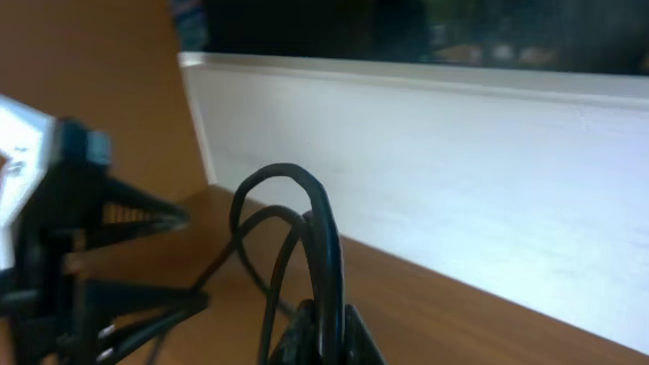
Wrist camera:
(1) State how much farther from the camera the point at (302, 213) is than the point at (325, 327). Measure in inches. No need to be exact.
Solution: 34
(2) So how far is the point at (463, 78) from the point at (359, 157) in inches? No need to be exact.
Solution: 10
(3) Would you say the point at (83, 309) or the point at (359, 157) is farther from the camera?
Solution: point at (359, 157)
